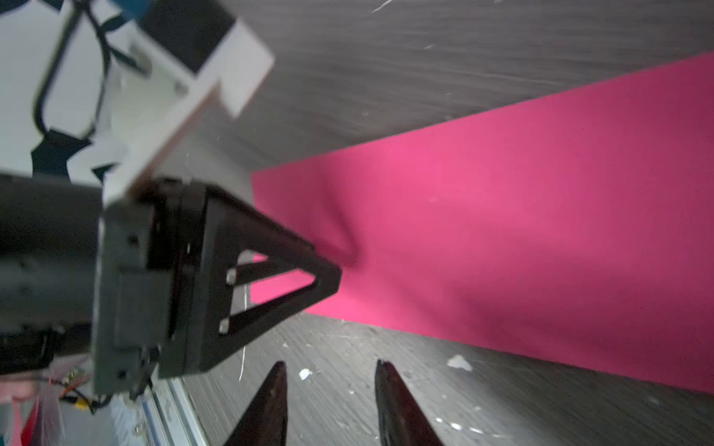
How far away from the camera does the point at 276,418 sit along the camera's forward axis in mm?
76

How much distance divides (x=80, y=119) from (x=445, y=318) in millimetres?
658

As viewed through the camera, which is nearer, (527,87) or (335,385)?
(527,87)

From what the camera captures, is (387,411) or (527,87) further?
(527,87)

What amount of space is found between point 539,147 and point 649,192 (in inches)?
1.65

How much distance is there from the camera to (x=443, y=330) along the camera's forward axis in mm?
147

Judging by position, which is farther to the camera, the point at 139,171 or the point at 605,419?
the point at 605,419

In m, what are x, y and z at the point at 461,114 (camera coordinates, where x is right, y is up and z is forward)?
(0.061, 0.060, 0.162)

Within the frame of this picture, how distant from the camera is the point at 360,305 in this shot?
0.568ft

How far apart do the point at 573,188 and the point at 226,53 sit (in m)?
0.16

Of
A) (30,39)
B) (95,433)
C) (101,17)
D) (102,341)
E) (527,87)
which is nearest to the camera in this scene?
(102,341)

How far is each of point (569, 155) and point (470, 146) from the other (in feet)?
0.14

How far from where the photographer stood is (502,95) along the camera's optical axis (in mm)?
153

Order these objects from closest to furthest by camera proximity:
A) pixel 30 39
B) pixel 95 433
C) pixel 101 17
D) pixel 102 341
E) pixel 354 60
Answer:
pixel 102 341, pixel 354 60, pixel 95 433, pixel 30 39, pixel 101 17

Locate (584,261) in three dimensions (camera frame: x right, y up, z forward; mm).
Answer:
(98, -16, 122)

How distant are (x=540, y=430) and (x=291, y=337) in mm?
153

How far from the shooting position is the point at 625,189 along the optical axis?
11.8cm

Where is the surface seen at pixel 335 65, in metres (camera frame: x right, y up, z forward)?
(-0.019, 0.124, 0.223)

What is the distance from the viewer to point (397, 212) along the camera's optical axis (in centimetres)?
16.7

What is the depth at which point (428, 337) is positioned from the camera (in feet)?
0.50

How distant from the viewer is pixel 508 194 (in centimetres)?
13.9

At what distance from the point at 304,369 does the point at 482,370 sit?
0.12 meters

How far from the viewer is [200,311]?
0.10 meters
